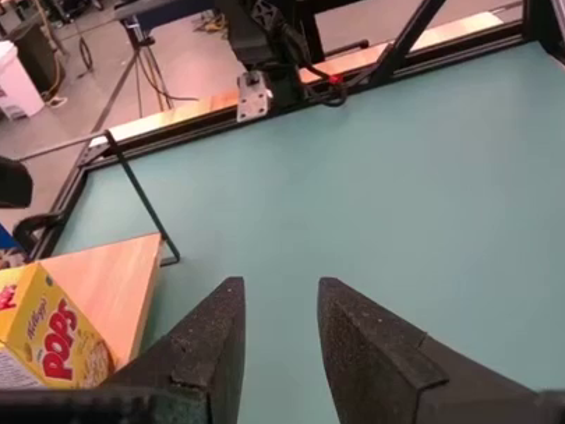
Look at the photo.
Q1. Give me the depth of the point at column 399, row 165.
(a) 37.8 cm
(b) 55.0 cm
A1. b

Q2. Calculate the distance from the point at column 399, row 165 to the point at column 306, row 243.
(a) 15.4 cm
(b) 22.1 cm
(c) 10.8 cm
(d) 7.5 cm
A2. a

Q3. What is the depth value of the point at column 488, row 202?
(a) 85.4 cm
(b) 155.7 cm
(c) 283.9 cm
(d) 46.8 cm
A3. d

